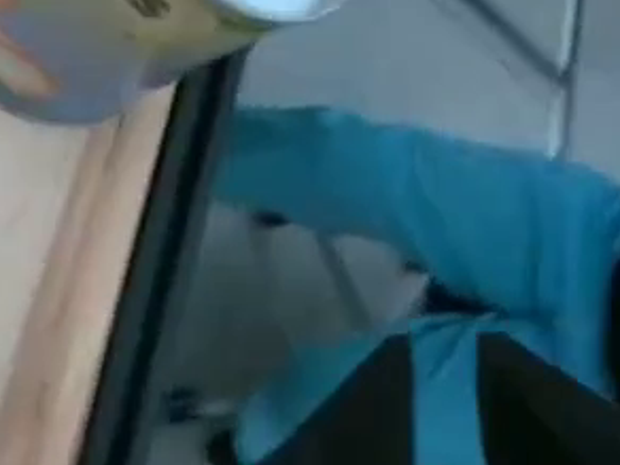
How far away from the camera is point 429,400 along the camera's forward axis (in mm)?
635

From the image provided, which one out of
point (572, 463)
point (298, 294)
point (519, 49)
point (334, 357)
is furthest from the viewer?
point (519, 49)

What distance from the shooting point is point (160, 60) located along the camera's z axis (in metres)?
0.161

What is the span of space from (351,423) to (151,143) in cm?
15.5

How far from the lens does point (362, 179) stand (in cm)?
72.2

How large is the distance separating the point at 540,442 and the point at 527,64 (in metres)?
1.797

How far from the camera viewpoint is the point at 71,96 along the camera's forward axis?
0.179 m

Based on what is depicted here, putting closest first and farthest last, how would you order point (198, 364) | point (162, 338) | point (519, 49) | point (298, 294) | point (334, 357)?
point (162, 338) < point (334, 357) < point (198, 364) < point (298, 294) < point (519, 49)

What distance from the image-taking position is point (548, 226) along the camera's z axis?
0.652 metres

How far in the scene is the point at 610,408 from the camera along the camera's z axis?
74mm

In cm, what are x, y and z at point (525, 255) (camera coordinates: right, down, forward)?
(21.4, 2.3, 66.4)

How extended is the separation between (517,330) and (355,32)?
0.877 m

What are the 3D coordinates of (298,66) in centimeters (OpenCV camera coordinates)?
(-1.8, -30.1, 127.0)

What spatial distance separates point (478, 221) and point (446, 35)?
3.196 ft

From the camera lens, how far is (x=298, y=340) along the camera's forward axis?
116.4 centimetres

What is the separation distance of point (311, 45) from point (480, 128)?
494 mm

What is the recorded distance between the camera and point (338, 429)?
0.072 m

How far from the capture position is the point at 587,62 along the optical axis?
1.911 m

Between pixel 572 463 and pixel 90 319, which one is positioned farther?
pixel 90 319

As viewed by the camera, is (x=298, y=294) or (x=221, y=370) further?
(x=298, y=294)

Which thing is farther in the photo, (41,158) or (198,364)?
(198,364)

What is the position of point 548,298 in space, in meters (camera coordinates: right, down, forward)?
(0.229, 0.063, 0.637)

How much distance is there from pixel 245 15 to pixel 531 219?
1.895 ft
